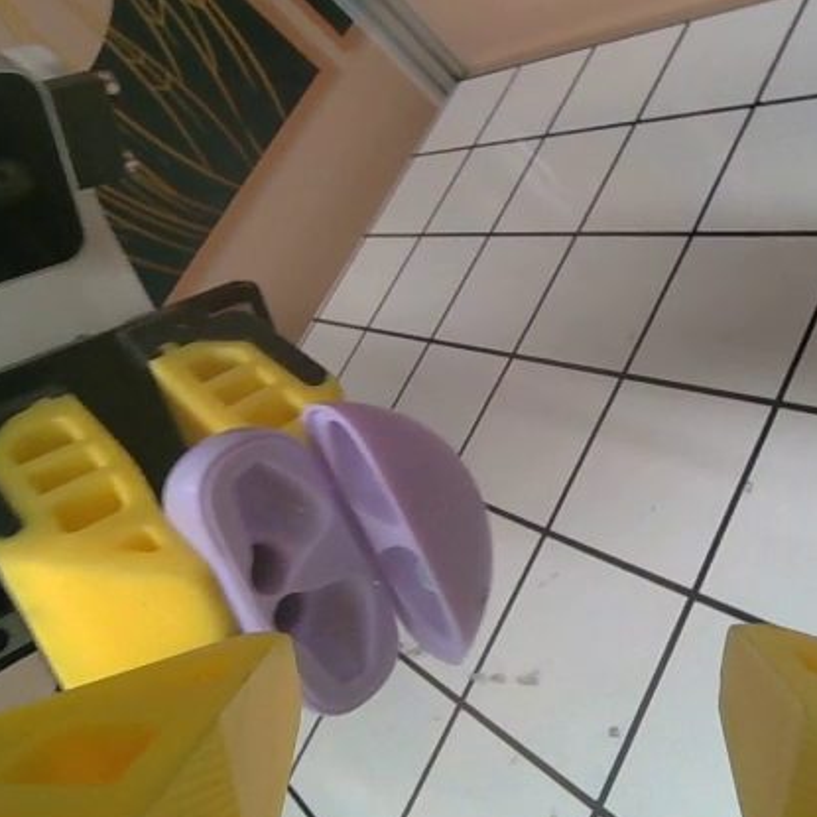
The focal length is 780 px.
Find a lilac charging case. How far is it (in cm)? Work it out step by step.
Pixel: (337, 536)
Endpoints: (237, 614), (459, 463)
Apparent size = √((459 - 237)² + (614 - 463)²) = 268 px
True size ≈ 4.0 cm
Depth = focal length · true size / apparent size = 780 · 4.0 / 268 = 11.6 cm
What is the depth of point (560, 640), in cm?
38.8
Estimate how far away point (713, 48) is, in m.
0.553
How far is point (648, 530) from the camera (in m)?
0.386
